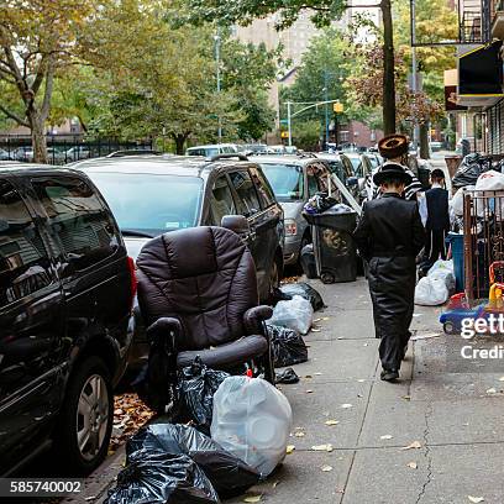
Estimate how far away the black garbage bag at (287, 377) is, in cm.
800.0
